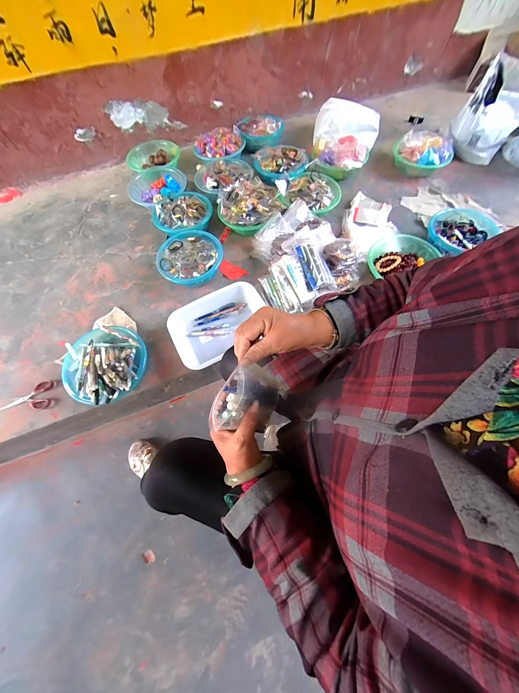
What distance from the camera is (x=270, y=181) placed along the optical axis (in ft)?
3.242

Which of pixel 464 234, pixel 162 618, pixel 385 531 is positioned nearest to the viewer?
pixel 385 531

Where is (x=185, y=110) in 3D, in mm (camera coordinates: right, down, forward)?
(-353, -1124, 1116)

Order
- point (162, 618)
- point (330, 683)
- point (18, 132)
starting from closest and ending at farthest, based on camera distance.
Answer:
point (330, 683) → point (162, 618) → point (18, 132)

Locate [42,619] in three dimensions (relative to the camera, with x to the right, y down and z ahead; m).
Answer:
(-0.577, 0.724, 0.620)

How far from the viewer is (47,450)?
800 millimetres

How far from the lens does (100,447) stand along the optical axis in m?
0.804

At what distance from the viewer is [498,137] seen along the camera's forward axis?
3.400 ft

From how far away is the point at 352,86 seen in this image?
126.5cm

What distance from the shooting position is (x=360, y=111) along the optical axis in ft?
3.696

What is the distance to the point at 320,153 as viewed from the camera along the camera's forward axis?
1.021 meters

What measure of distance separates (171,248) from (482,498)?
91.3cm

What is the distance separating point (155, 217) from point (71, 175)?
2.352ft

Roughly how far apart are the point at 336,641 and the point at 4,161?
1.833m

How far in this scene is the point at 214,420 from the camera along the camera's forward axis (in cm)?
31.6

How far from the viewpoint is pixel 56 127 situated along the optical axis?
1016 mm

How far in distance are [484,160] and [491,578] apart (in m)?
1.627

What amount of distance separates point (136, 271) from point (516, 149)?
68.11 inches

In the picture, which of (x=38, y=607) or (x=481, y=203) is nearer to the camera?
(x=38, y=607)

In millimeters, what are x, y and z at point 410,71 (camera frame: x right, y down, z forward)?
(846, -1535, 1306)

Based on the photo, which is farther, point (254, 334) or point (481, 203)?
point (481, 203)

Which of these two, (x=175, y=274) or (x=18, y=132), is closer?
(x=175, y=274)

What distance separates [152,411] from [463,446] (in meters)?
0.874
